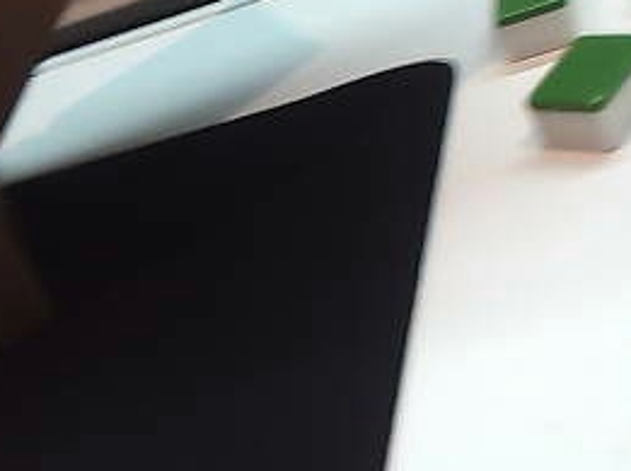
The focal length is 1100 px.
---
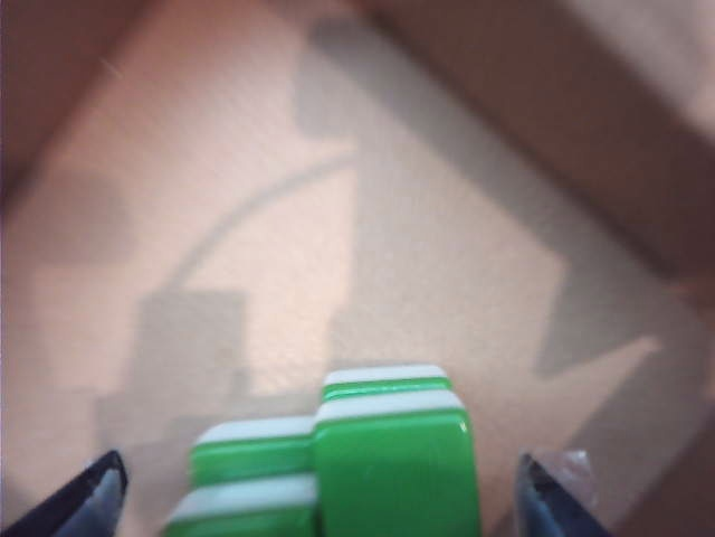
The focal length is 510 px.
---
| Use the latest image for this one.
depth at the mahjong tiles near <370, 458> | 9.6 cm |
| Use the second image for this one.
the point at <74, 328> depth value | 13.7 cm |
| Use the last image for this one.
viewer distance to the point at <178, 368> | 13.9 cm |
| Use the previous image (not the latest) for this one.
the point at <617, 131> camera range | 37.5 cm |
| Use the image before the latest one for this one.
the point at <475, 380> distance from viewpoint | 32.1 cm |
